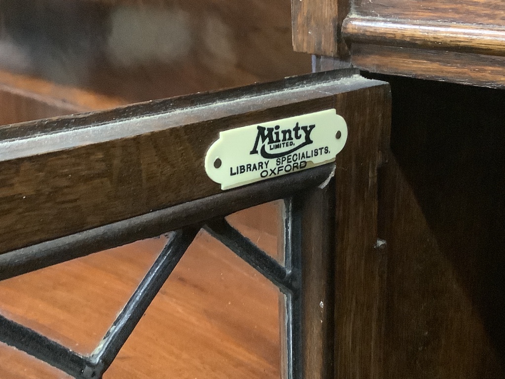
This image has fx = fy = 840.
### length the metal name plate at (275,148) please
1.9 inches

